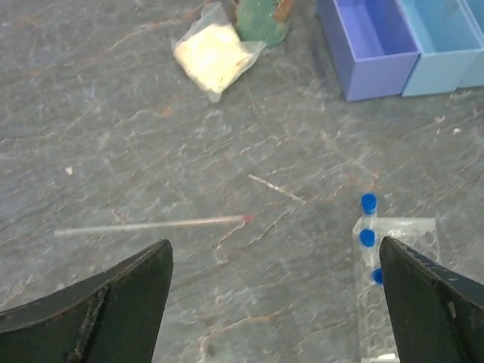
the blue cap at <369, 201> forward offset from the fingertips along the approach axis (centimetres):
12.1
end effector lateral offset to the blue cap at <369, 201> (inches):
right by 3.0
